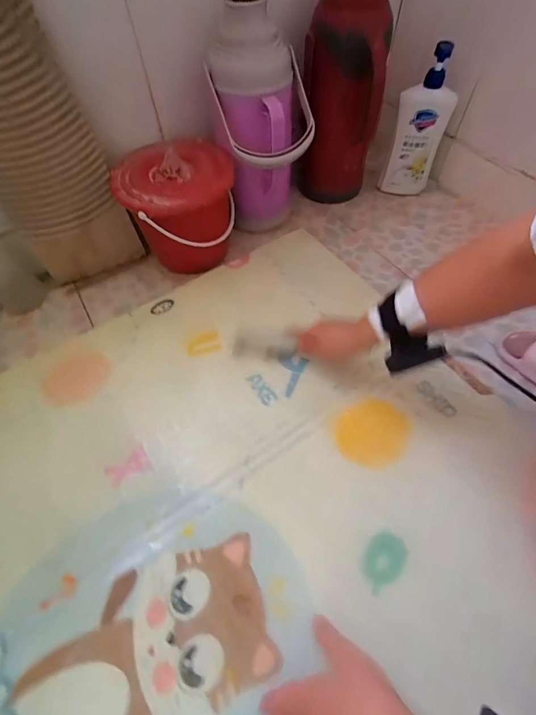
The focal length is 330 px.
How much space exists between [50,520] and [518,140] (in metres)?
0.956

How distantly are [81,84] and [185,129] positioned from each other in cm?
23.1

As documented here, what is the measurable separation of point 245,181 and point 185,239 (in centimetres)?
17.4

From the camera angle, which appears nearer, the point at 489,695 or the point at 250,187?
the point at 489,695

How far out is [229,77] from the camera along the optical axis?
562 mm

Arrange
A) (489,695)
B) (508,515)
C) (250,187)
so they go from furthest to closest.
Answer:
(250,187)
(508,515)
(489,695)

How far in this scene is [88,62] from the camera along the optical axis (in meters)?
0.609

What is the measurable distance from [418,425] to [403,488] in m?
0.098

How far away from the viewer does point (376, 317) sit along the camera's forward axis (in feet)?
1.391

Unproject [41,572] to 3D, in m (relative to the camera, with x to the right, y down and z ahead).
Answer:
(-0.294, 0.278, 0.427)

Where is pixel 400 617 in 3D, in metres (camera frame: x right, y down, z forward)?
(0.156, 0.305, 0.387)

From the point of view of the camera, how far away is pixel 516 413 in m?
0.508

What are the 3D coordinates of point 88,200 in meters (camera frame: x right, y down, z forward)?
(-0.345, -0.302, 0.633)

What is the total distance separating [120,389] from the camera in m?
0.552

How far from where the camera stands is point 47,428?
1.734 ft

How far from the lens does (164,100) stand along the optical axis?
62.1 centimetres

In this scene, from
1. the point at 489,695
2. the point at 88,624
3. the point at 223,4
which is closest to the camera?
the point at 489,695

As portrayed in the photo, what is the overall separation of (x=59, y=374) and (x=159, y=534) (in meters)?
0.329

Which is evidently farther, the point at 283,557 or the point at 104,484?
the point at 104,484

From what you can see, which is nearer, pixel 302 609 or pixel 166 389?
pixel 302 609

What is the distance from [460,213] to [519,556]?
0.739 metres

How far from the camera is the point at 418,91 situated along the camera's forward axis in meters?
0.688

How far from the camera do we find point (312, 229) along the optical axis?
816 mm
